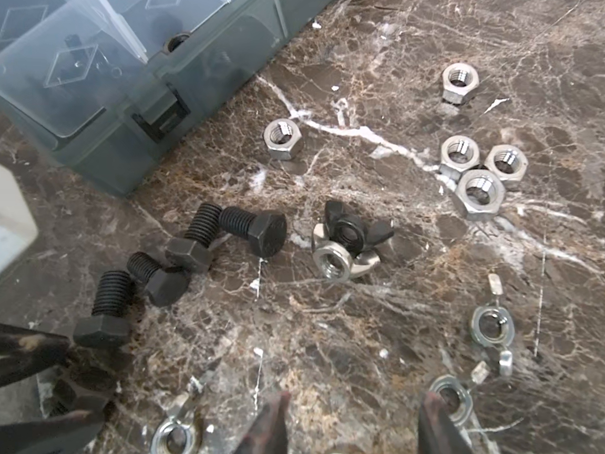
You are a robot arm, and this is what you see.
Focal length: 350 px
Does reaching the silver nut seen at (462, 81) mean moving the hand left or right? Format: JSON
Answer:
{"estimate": "right"}
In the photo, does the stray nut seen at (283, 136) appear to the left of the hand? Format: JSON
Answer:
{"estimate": true}
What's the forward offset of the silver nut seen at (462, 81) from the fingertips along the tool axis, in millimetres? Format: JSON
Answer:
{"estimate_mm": 174}
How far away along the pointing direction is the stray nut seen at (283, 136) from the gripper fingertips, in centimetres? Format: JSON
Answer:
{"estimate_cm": 15.6}
